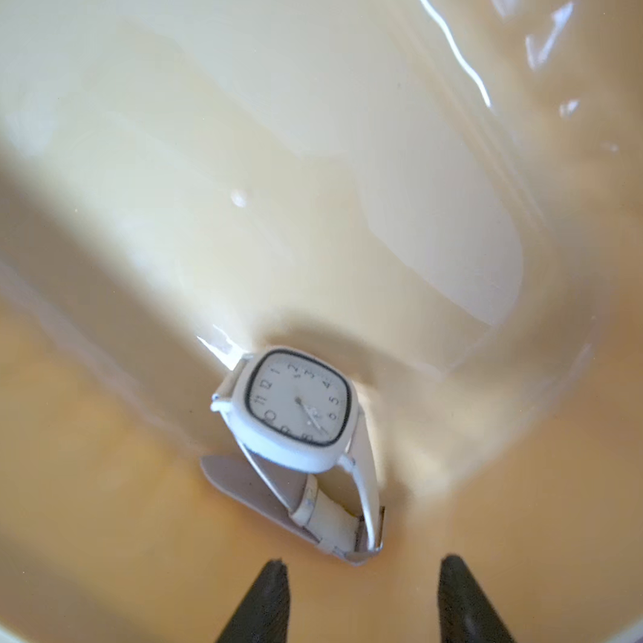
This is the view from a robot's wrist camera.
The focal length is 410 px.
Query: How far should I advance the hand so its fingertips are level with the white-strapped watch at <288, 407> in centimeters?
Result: 3 centimeters forward.
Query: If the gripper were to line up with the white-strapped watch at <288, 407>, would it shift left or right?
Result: I'm going with left.
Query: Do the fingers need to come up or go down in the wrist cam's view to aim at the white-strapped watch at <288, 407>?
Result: Go up to aim at the white-strapped watch at <288, 407>.
